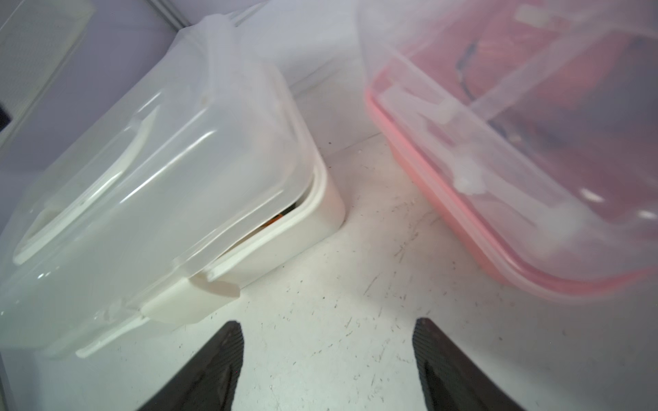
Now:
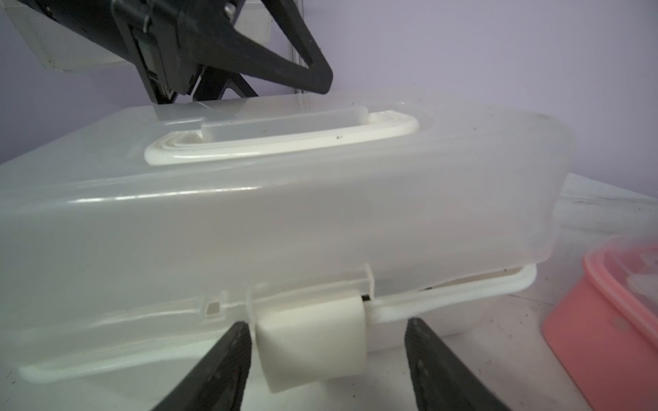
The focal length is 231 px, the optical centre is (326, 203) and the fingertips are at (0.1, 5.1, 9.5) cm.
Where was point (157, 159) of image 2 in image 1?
[19, 259]
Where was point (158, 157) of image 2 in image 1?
[20, 258]
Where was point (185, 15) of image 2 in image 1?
out of view
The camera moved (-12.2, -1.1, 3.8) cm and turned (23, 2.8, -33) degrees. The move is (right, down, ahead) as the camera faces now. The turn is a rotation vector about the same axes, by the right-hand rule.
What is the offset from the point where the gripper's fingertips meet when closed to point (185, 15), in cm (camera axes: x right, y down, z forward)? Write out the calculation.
Same point in image 1: out of view, so can't triangulate
Depth ~ 10.1 cm
Right of the camera ~ -6.2 cm
Down from the camera ~ -7.7 cm
Offset = (right, down, depth) - fingertips = (-6.2, -7.7, 10.1) - (0.1, 5.1, 9.5) = (-6.3, -12.8, 0.6) cm
Between the fingers? no
